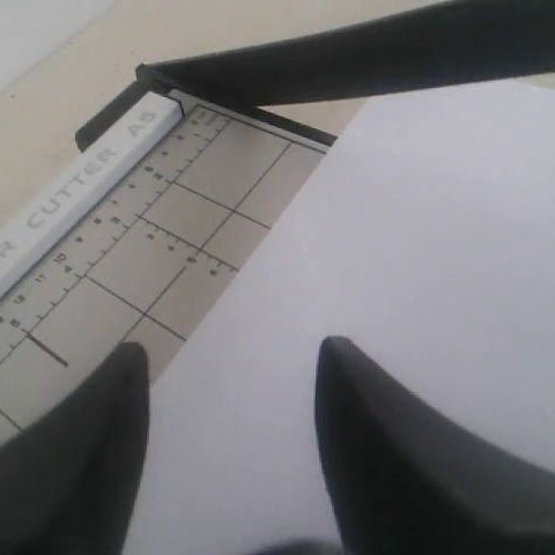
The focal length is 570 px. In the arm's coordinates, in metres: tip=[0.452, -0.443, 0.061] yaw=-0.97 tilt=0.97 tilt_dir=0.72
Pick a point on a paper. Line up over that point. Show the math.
Paper: at (441, 242)
Spot straight below the gripper: (268, 465)
Offset right in the image ≈ 0.061 m
Offset up in the image ≈ 0.071 m
Image right, in the arm's axes = (cos(yaw), sin(yaw)) = (cos(-0.97), sin(-0.97)) = (0.565, -0.825)
Image up, in the arm's axes = (-sin(yaw), cos(yaw)) = (0.825, 0.565)
Move = offset right × image right + offset up × image up = 0.061 × (0.565, -0.825) + 0.071 × (0.825, 0.565) = (0.093, -0.010) m
Target = tip + move = (0.452, -0.443) + (0.093, -0.010) = (0.545, -0.453) m
Distance to move = √(0.093² + (-0.010)²) = 0.094 m
Already lined up (within 0.02 m)? 0.094 ≥ 0.02, so no
